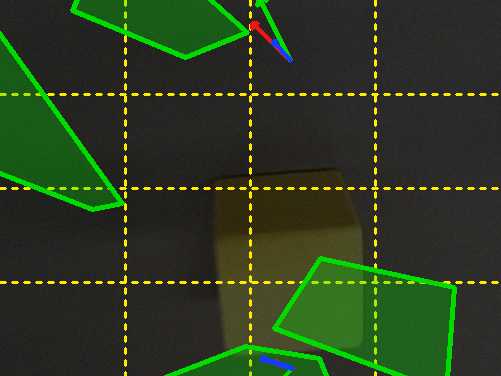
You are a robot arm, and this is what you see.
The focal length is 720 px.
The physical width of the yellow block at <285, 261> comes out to 5.1 cm.
